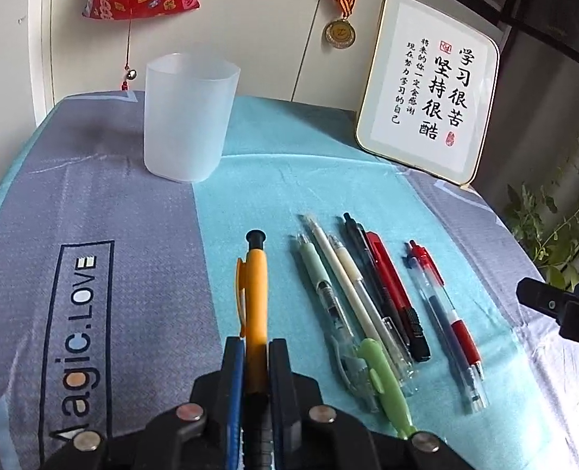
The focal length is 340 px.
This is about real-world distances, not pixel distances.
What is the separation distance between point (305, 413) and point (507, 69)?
1.07 metres

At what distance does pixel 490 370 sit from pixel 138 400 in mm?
242

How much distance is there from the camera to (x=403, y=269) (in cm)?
26.5

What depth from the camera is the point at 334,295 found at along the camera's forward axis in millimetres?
213

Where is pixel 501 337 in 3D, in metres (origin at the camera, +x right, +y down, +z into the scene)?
(0.186, 0.083, 0.237)

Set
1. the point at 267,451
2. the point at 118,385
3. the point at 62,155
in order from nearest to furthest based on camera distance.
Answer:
the point at 267,451 → the point at 118,385 → the point at 62,155

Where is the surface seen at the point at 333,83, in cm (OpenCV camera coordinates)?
(10.2, -34.1, 69.1)

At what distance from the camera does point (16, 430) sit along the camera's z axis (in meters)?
0.10

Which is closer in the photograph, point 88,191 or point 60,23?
point 88,191

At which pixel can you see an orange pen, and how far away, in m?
(256, 302), 0.127 m

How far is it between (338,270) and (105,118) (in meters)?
0.31

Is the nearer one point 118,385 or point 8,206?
point 118,385

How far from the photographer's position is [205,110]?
9.21 inches

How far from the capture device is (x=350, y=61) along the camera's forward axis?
2.161ft

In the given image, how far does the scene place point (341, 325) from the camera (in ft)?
0.65

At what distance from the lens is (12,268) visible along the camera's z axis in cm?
16.1

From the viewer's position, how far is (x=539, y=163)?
674mm

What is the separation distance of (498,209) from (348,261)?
0.80 metres
